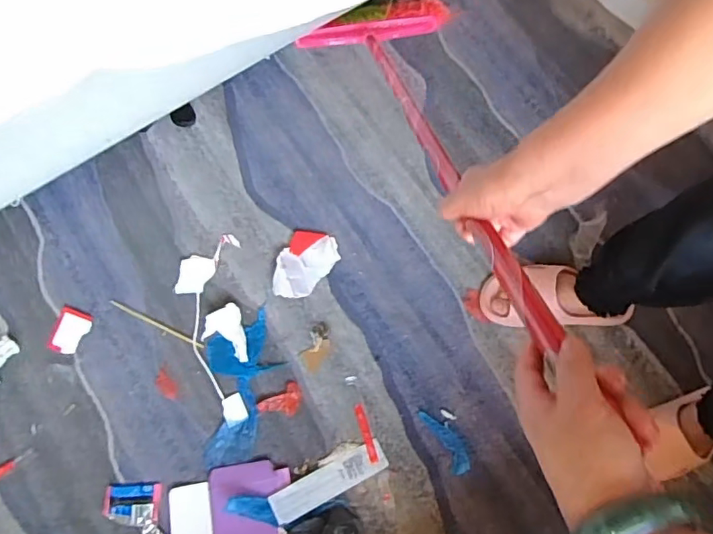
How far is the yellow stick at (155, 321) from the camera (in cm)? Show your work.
Endpoints: (110, 302), (202, 346)
Physical size ≈ 17.8 cm
Apparent size = √((202 - 110)² + (346 - 302)²) = 102 px
Focal length ≈ 530 px
Distance from the camera = focal length · physical size / apparent size = 530 · 17.8 / 102 = 92.5 cm
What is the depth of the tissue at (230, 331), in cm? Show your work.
Endpoints: (235, 303), (235, 357)
Physical size ≈ 9.0 cm
Apparent size = 357 - 303 = 54 px
Distance from the camera = focal length · physical size / apparent size = 530 · 9.0 / 54 = 88.3 cm
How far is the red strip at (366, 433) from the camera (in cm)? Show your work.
Endpoints: (357, 403), (374, 463)
Physical size ≈ 10.1 cm
Apparent size = √((374 - 357)² + (463 - 403)²) = 62 px
Distance from the camera = focal length · physical size / apparent size = 530 · 10.1 / 62 = 86.3 cm
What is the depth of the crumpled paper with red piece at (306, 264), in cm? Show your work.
Endpoints: (275, 259), (340, 259)
Physical size ≈ 11.3 cm
Apparent size = 340 - 275 = 65 px
Distance from the camera = focal length · physical size / apparent size = 530 · 11.3 / 65 = 92.1 cm
